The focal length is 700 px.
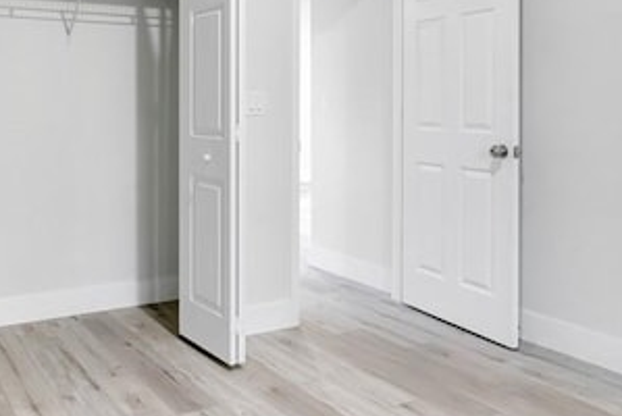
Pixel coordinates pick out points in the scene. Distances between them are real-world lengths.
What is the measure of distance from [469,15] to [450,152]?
72cm

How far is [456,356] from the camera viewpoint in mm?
3514

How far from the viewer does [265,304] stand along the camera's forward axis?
3.76 m

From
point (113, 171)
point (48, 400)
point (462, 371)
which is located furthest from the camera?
point (113, 171)

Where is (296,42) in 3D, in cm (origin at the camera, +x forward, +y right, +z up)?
(370, -8, 88)

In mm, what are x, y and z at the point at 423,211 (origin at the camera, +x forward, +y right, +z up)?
(4089, 601, -7)

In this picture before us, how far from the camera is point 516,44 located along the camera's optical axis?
3.51 meters

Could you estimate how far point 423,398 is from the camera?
2999 mm

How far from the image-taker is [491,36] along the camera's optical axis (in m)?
3.60

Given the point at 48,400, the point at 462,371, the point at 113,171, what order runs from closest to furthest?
the point at 48,400 < the point at 462,371 < the point at 113,171

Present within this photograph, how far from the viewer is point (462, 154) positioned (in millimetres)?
3817

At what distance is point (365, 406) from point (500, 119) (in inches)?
61.7

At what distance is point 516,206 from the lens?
142 inches

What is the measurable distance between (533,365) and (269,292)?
1277 millimetres

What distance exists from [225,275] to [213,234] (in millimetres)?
220

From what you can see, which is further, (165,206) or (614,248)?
(165,206)

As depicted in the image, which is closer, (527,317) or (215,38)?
(215,38)

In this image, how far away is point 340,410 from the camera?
9.28 ft

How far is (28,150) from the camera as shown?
11.8 feet

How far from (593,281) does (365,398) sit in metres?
1.28

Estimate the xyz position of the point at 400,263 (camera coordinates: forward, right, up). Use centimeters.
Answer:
(432, 50, -31)

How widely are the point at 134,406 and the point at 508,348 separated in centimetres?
188
